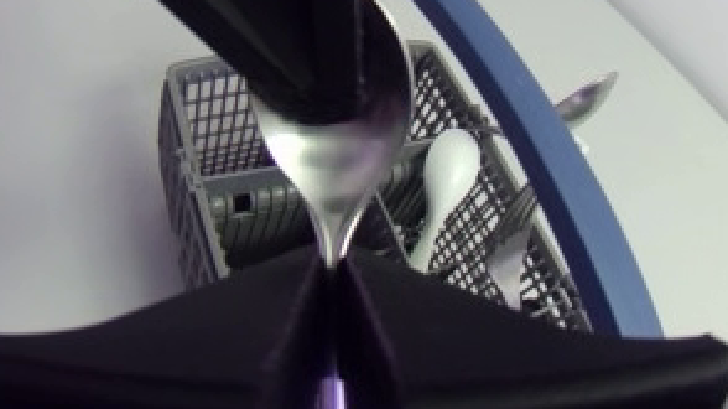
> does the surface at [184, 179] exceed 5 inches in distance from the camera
Yes
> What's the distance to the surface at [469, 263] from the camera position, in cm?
31.2 centimetres.
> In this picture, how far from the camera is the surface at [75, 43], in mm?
374 millimetres.
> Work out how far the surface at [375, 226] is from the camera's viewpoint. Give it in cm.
It's 24.3 centimetres away.
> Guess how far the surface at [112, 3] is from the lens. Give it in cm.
About 40.4 centimetres.
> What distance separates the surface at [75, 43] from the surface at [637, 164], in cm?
I'd say 50.5 centimetres.
